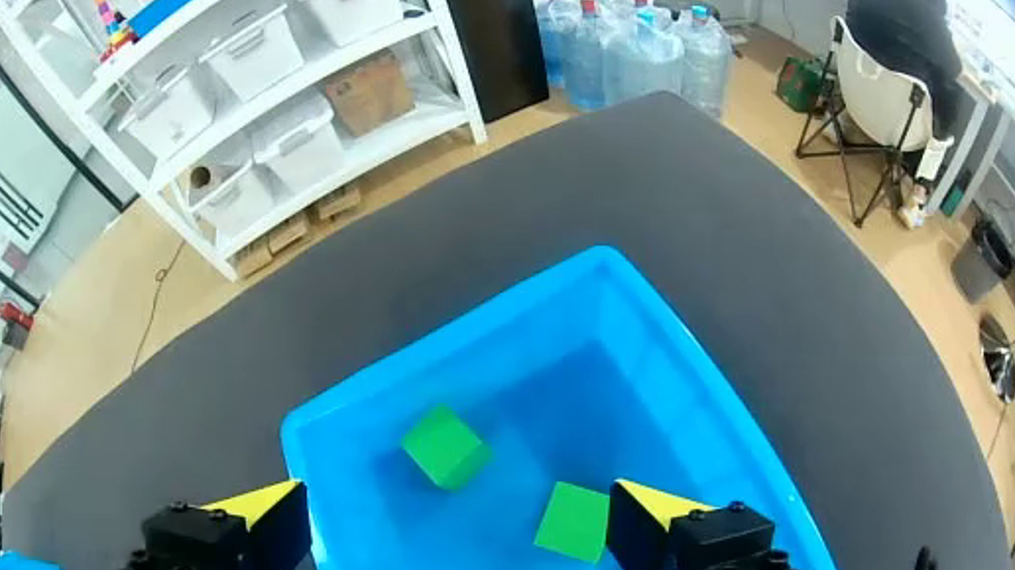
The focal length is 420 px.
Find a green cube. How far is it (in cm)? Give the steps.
Location: (445, 445)
Endpoints: (424, 470), (467, 427)
Size in the image = √((467 - 424)² + (470 - 427)²) = 61 px
Physical size ≈ 2.9 cm
Distance = focal length · physical size / size in the image = 420 · 2.9 / 61 = 20.0 cm
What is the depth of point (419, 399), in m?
0.190
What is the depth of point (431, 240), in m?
0.296
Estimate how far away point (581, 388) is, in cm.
21.2
